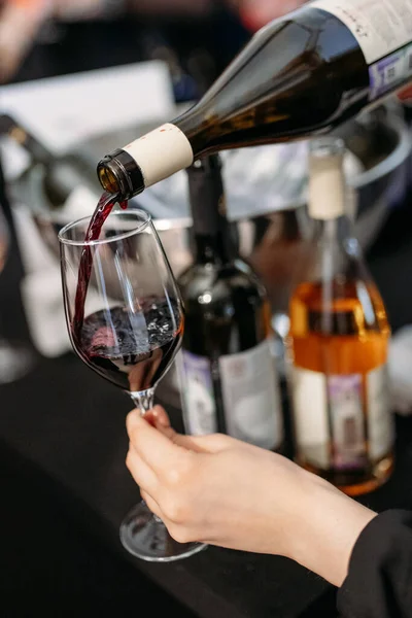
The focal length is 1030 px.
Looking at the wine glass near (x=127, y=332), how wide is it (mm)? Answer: 72 mm, roughly.
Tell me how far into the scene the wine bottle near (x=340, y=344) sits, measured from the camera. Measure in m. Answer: Close to 0.767 m.
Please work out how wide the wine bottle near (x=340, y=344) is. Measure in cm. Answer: The wine bottle near (x=340, y=344): about 7.2 cm.
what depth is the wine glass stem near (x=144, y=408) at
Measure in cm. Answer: 71.8 cm.
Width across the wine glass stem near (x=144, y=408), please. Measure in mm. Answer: Close to 8 mm.
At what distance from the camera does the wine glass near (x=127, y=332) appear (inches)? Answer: 26.0 in from the camera.
